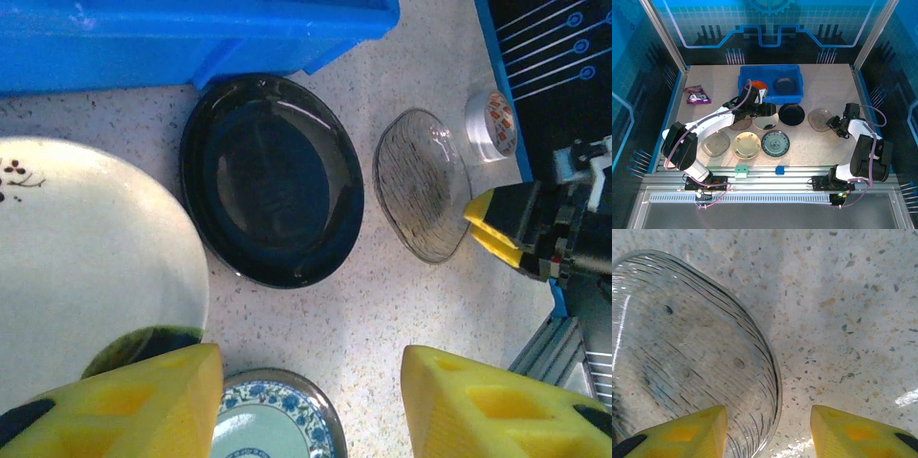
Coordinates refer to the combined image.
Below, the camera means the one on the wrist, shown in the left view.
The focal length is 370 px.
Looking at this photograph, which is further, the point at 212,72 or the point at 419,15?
the point at 419,15

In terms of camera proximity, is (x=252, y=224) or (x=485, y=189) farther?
(x=485, y=189)

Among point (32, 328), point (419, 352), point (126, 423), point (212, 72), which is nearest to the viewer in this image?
point (126, 423)

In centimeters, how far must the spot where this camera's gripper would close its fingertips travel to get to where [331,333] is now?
20.3

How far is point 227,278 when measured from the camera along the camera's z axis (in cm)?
24.2

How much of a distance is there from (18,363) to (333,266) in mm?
189

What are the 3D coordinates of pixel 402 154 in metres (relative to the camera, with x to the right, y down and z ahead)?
(0.096, -0.075, 0.373)

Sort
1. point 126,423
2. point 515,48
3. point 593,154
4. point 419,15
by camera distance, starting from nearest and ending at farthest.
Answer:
1. point 126,423
2. point 593,154
3. point 419,15
4. point 515,48

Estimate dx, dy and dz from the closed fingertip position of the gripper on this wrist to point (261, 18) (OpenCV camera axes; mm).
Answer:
(-21, -126, 67)

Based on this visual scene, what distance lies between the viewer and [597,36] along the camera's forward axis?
1.602ft

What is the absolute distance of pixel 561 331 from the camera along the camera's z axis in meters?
0.564

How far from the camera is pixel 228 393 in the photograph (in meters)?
0.223

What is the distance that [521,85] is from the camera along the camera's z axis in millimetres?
568

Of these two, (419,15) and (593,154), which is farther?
(419,15)

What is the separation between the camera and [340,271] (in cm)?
30.3

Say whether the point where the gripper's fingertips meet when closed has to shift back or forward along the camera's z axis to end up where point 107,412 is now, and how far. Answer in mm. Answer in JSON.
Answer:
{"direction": "back", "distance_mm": 24}

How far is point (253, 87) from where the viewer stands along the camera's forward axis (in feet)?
0.828

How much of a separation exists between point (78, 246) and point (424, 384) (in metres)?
0.185

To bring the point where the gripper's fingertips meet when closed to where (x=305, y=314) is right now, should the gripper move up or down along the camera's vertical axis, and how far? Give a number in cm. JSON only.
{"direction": "down", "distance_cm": 3.0}

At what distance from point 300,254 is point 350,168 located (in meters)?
0.084

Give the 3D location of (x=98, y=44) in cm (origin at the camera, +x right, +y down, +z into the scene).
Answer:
(-8.8, -7.8, 15.6)

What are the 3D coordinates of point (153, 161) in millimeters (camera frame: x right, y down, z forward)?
(-91, -40, 223)

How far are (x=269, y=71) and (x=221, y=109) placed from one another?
0.050m

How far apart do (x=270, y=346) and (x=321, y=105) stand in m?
0.181

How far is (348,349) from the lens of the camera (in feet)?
0.976

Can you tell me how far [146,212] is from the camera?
0.678 ft

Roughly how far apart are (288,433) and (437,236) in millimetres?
244
